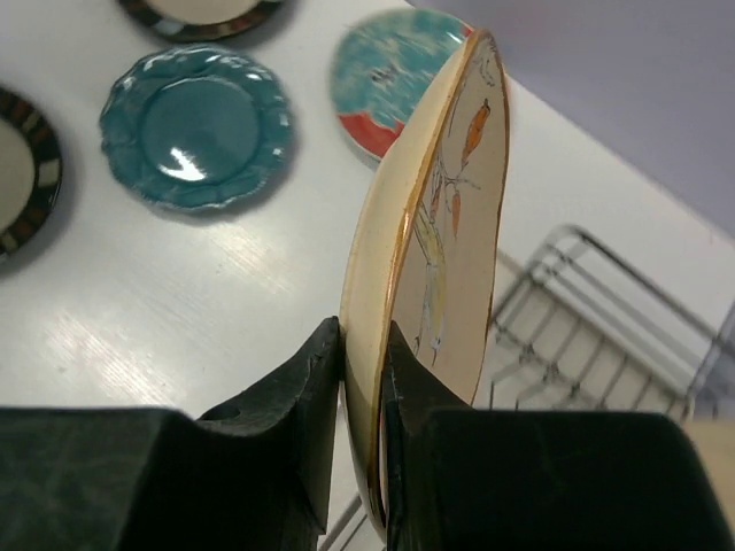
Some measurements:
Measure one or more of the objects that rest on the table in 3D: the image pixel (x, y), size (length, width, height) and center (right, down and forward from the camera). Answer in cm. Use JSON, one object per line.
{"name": "teal scalloped plate", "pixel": [194, 127], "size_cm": [19.5, 19.3, 2.2], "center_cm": [-18.7, -16.4, 50.5]}

